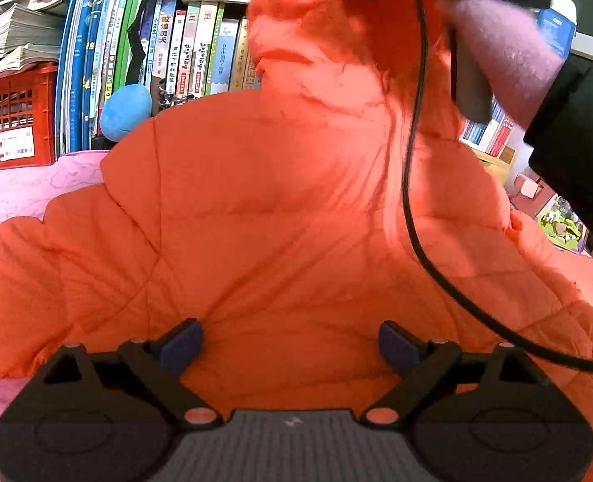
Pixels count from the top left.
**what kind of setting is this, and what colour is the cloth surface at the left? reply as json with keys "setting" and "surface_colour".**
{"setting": "indoors, with books in the background", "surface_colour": "pink"}

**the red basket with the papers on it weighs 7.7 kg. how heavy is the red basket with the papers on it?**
7.7 kg

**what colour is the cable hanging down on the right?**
the cable is black.

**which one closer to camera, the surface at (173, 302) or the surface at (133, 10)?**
the surface at (173, 302)

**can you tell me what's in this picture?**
a puffy orange jacket fills most of the view in front of a dark gripper, with a black cable hanging across it and a row of books, a red basket and a round blue thing behind.

